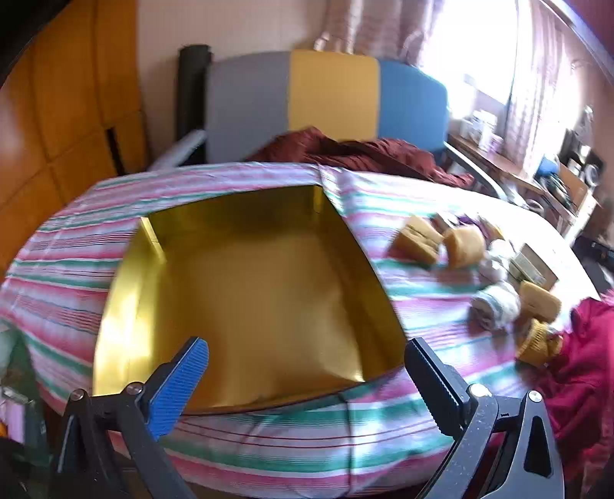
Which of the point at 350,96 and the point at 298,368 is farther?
the point at 350,96

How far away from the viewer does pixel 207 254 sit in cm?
30.2

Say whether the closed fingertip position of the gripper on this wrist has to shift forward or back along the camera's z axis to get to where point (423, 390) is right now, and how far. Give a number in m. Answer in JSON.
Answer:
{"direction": "back", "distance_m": 0.050}

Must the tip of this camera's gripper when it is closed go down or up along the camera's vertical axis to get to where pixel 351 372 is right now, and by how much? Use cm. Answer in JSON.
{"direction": "down", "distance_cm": 6.2}

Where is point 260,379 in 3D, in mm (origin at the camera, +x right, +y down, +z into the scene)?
(-41, 100, 195)

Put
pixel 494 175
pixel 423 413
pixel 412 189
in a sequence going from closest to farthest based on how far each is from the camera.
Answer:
pixel 423 413, pixel 412 189, pixel 494 175

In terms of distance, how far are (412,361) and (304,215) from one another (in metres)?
0.282

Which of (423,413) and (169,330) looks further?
(169,330)

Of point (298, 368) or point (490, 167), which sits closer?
point (298, 368)

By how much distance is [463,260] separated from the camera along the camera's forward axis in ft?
0.910

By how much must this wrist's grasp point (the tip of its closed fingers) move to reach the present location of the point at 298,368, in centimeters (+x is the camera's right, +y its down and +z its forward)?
(-0.6, 5.8, 7.3)

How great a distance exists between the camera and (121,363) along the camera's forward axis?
172mm

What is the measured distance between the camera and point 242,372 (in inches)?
7.81

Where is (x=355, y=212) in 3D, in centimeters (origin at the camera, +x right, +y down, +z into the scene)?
(8.5, -9.6, 38.7)

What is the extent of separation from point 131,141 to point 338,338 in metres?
1.358

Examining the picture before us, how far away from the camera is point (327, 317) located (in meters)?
0.244

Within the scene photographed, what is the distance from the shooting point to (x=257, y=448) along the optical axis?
0.151 metres

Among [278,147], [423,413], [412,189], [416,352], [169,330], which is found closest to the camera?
[416,352]

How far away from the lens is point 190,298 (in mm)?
254

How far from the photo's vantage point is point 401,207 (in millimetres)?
408

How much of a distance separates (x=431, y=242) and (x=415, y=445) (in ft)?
0.850

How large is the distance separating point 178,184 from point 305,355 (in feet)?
1.521

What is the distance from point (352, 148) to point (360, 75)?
0.507 m

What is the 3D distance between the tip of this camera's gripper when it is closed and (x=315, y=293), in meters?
0.135

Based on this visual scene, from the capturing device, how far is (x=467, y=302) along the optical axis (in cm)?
25.9

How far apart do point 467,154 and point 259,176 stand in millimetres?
1159

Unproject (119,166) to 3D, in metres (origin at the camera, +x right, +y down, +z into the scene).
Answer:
(-0.919, -0.505, 0.812)
